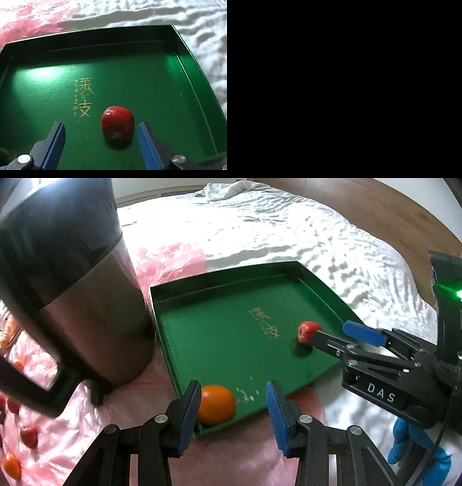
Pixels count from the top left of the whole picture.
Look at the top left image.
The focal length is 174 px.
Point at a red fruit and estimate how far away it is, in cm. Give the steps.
Position in the image: (117, 127)
Opposite edges: (100, 123), (134, 123)
Apparent size = 134 - 100 = 34 px
Actual size ≈ 3.2 cm
Depth = focal length · actual size / apparent size = 174 · 3.2 / 34 = 16.4 cm
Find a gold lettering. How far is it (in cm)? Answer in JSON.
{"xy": [83, 97], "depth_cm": 21.9}
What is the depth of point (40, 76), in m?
0.251
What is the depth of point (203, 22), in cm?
30.3
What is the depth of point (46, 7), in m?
0.394
